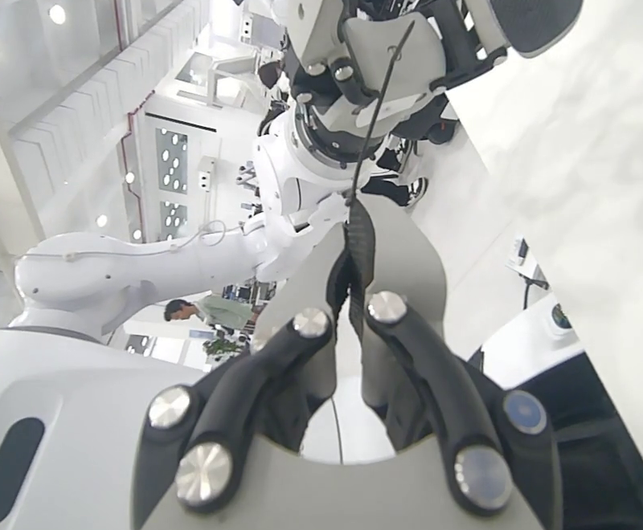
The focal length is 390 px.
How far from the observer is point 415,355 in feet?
0.251

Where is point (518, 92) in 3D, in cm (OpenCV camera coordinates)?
(19.9, -17.3, 32.1)

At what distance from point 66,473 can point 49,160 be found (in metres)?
5.639

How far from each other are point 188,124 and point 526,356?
19.951ft

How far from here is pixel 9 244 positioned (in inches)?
195.98

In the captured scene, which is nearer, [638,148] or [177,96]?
[638,148]

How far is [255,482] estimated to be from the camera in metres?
0.067

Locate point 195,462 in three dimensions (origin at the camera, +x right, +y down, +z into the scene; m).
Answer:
(-0.020, 0.033, 0.068)

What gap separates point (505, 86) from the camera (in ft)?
1.119

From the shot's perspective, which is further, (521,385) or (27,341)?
(521,385)

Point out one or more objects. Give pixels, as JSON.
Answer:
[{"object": "zip tie", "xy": [382, 99]}]

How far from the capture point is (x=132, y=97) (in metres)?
5.371

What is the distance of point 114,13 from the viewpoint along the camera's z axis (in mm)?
4984

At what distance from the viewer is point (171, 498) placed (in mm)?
68

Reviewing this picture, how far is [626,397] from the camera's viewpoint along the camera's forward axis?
0.650ft

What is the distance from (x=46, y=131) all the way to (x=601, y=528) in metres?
5.823

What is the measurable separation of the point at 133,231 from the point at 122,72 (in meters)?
2.482

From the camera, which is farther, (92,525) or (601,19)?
(92,525)
